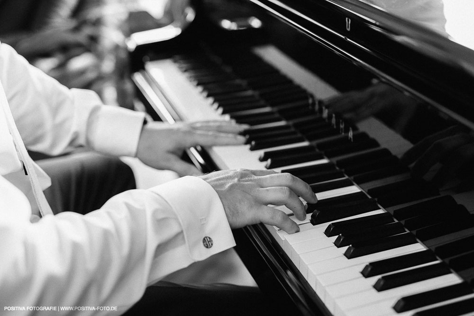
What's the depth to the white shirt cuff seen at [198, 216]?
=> about 87.3 centimetres
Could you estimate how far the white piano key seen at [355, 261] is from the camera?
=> about 83.9 centimetres
